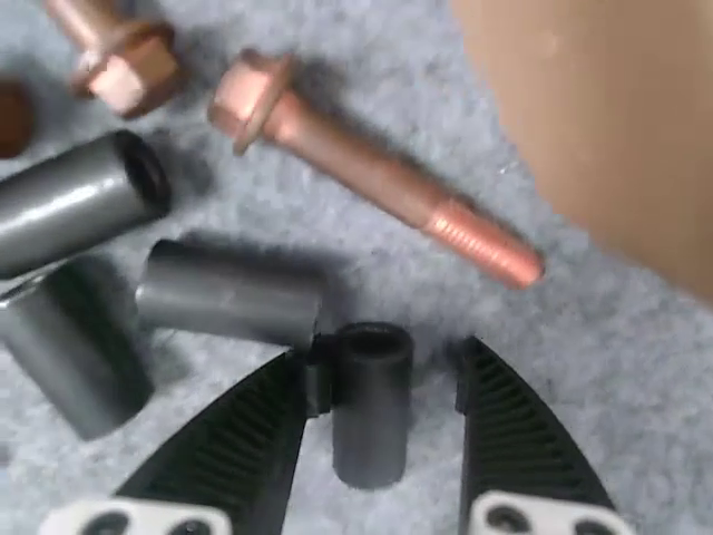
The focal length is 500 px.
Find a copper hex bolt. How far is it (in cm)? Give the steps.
Location: (129, 67)
Opposite edges: (80, 62), (173, 32)
Size in pixels = √((173 − 80)² + (62 − 32)²) = 98 px
Real size ≈ 1.7 cm
Depth = focal length × real size ÷ size in pixels = 500 × 1.7 ÷ 98 = 8.7 cm
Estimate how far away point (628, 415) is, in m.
0.139
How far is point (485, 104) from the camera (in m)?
0.107
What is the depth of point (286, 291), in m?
0.104
